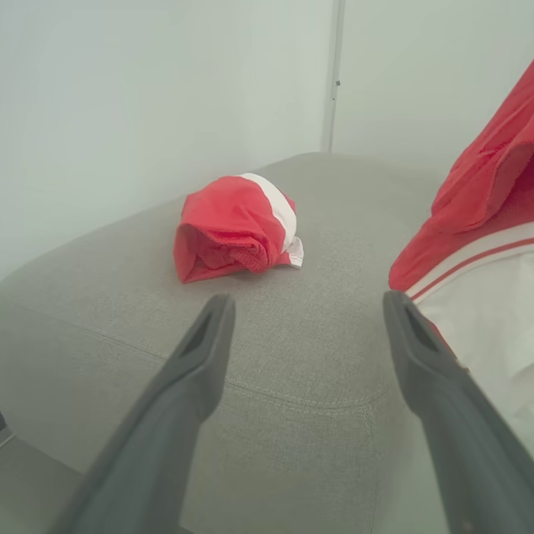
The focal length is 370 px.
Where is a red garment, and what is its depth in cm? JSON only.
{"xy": [235, 231], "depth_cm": 39.4}
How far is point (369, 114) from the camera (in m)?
1.51
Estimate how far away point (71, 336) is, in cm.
39.5
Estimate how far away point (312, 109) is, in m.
1.55
